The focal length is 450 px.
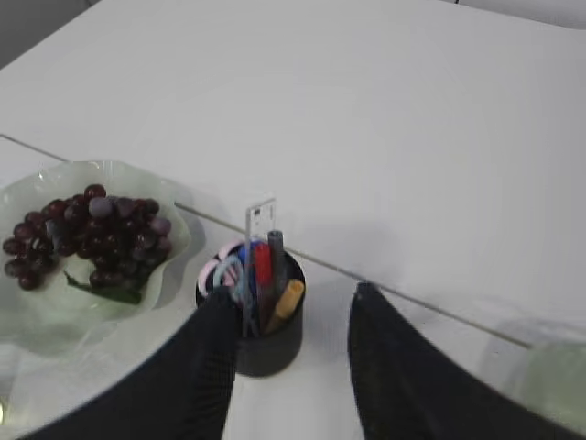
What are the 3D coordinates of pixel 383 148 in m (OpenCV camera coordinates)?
(0.111, -0.068, 0.567)

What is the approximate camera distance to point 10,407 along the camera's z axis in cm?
39.3

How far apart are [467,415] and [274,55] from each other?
2.231ft

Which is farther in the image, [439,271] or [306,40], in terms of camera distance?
[306,40]

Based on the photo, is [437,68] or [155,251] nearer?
[155,251]

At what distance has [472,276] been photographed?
1.494 ft

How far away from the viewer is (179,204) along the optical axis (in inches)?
20.60

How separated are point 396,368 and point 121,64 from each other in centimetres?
71.1

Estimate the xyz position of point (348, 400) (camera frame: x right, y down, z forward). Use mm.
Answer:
(46, 170, 390)

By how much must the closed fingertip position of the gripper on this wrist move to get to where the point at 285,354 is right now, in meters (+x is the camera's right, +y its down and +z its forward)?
(-0.007, 0.100, 0.252)

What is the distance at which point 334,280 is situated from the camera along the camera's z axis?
0.457 metres

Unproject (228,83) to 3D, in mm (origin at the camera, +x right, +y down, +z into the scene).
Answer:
(-96, -172, 653)

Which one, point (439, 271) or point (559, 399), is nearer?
point (559, 399)

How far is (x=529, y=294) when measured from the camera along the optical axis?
44.2 centimetres

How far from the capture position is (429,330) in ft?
1.391

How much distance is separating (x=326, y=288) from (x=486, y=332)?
154 mm

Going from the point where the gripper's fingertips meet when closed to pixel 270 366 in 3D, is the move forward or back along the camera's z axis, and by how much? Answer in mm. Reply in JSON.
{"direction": "forward", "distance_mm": 256}

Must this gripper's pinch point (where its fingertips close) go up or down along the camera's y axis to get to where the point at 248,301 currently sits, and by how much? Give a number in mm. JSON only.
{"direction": "down", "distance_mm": 51}

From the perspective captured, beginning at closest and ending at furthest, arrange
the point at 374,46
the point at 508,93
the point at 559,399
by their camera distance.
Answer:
the point at 559,399, the point at 508,93, the point at 374,46

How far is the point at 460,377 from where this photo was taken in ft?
0.248

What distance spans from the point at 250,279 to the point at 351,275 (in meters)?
0.147

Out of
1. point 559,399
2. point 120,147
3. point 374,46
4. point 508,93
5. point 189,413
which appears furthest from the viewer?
point 374,46

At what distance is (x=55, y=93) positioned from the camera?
0.649 metres

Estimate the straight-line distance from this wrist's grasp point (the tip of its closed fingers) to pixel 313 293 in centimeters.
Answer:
33.4

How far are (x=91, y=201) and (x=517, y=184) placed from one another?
1.493ft

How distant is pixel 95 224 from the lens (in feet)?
1.269

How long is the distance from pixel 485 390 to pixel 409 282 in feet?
1.297
